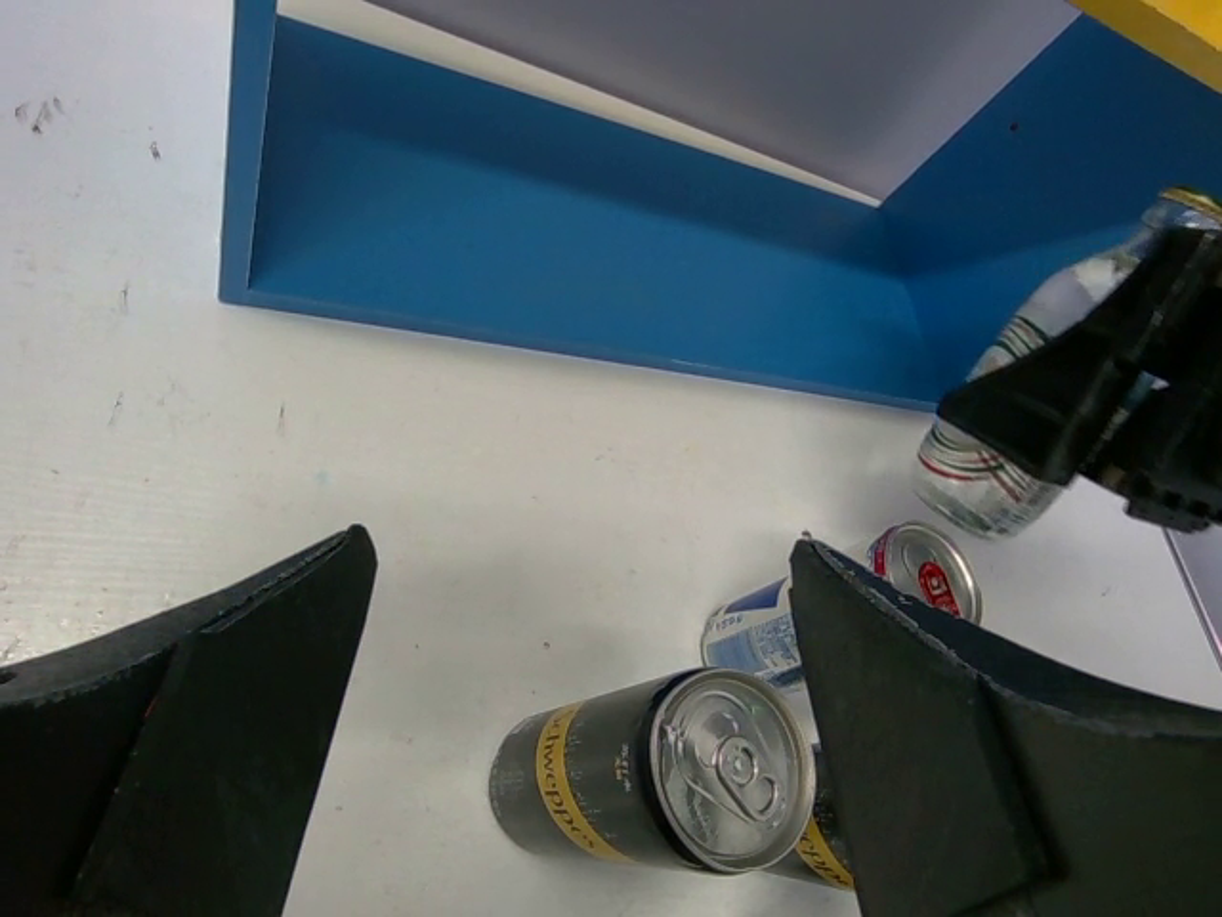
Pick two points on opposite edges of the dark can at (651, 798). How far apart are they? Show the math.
Physical span ≈ 5.1 cm
Edge pixels: (651, 682), (651, 864)
Span in the image = 864 − 682 = 182 px
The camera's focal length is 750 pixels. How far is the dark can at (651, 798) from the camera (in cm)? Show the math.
Distance from the camera = focal length × physical span / span in the image = 750 × 5.1 / 182 = 21.0 cm
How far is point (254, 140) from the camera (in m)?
0.280
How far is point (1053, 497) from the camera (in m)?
0.334
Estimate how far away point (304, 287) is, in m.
0.364
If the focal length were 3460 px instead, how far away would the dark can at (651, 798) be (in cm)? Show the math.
Distance from the camera = focal length × physical span / span in the image = 3460 × 5.1 / 182 = 97.0 cm
